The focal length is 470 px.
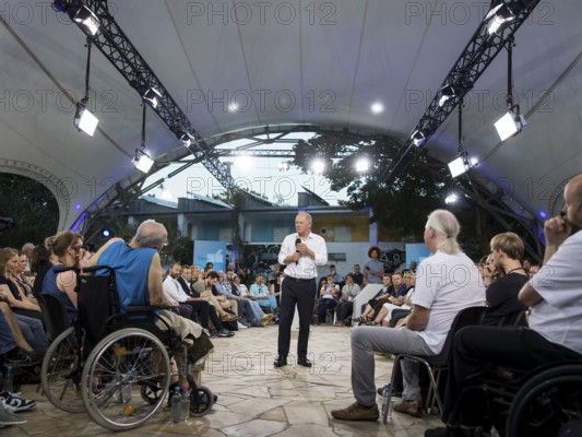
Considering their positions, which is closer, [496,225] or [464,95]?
[464,95]

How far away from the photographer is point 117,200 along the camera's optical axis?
11.5m

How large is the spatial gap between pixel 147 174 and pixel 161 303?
31.6 feet

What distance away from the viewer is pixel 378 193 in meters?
13.6

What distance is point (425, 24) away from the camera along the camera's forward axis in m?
6.20

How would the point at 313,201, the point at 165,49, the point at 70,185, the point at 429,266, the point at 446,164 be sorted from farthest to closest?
the point at 313,201
the point at 446,164
the point at 70,185
the point at 165,49
the point at 429,266

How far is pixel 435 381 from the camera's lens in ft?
8.03

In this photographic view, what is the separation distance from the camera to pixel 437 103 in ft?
24.9

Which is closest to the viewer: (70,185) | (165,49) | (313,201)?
(165,49)

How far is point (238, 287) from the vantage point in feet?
31.5

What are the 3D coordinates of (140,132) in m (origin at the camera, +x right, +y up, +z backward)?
(-3.12, 1.78, -9.73)

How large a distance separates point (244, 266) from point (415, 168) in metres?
6.94

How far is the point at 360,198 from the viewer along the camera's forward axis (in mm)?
14160

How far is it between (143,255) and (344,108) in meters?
8.04

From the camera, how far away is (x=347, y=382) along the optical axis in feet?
11.7

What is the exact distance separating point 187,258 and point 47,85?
36.5 ft

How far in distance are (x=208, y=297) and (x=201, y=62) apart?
374cm

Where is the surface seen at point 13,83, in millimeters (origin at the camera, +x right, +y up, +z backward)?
(-3744, 1820, -6346)

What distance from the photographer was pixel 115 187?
11.2 m

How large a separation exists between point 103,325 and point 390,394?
1524mm

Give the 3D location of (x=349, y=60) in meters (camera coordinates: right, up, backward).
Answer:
(0.93, 2.49, -7.39)

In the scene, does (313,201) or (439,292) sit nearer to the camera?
(439,292)

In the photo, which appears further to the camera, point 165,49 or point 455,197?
point 455,197
